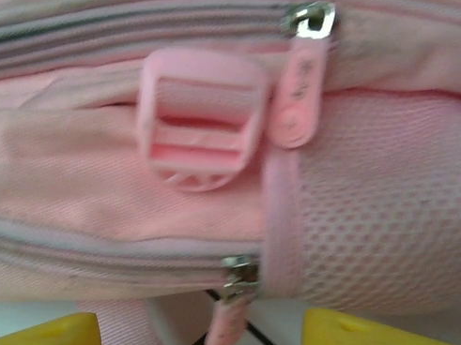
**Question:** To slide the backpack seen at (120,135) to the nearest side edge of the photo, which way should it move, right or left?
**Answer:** Left.

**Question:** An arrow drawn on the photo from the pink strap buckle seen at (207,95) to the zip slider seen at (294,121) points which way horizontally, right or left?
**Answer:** Right.

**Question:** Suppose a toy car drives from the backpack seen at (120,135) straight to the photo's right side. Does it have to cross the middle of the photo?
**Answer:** Yes.

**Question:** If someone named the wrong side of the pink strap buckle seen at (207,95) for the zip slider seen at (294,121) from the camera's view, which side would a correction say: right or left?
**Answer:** Right.

